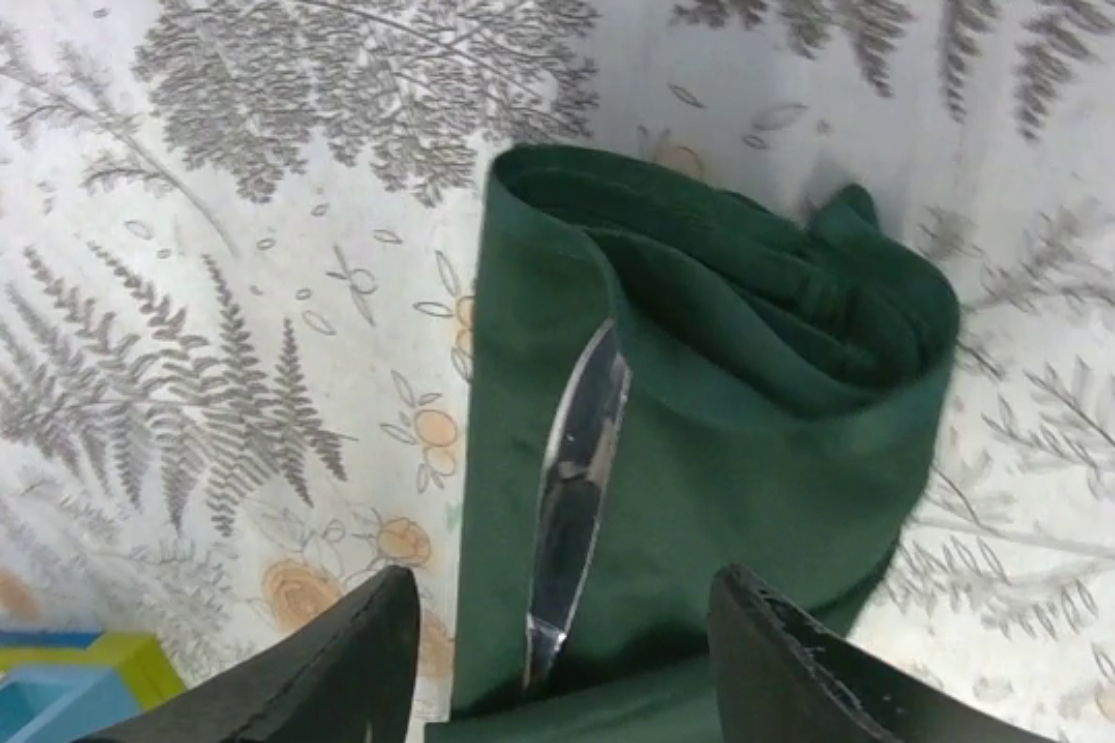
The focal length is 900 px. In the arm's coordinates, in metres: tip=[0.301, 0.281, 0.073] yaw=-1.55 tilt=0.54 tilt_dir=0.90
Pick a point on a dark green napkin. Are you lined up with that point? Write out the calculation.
Dark green napkin: at (787, 325)
Where the gripper would land: (667, 442)
Error right in the image ≈ 0.022 m
Error up in the image ≈ 0.029 m
Image right, in the arm's axes = (cos(yaw), sin(yaw)) = (cos(-1.55), sin(-1.55)) = (0.021, -1.000)
Image up, in the arm's axes = (-sin(yaw), cos(yaw)) = (1.000, 0.021)
Move = error right × image right + error up × image up = 0.022 × (0.021, -1.000) + 0.029 × (1.000, 0.021) = (0.029, -0.021) m
New position = tip + move = (0.301, 0.281) + (0.029, -0.021) = (0.330, 0.260) m
Distance to move = √(0.029² + (-0.021)²) = 0.036 m
Lined up (within 0.02 m)? 0.036 ≥ 0.02, so no
